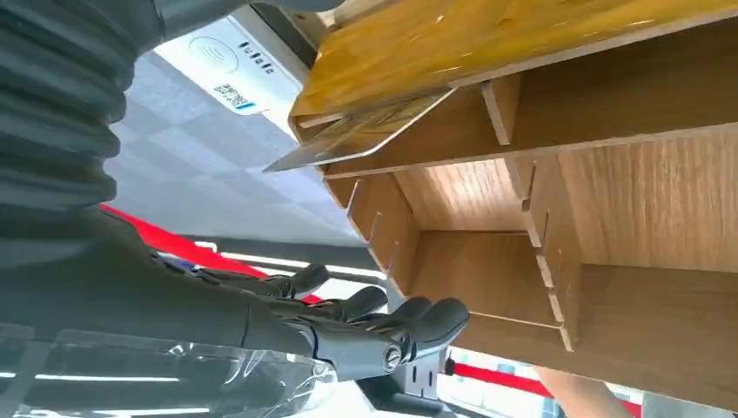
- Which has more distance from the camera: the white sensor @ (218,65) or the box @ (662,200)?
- Of the box @ (662,200) and the white sensor @ (218,65), the one farther from the camera is the white sensor.
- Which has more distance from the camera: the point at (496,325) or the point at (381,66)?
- Of the point at (381,66) and the point at (496,325), the one farther from the camera is the point at (496,325).
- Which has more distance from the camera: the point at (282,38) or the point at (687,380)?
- Of the point at (687,380) and the point at (282,38), the one farther from the camera is the point at (282,38).
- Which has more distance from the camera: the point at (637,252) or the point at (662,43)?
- Of the point at (662,43) and the point at (637,252), the one farther from the camera is the point at (637,252).
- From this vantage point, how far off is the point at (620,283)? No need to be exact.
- The point at (620,283) is at a depth of 0.20 metres.
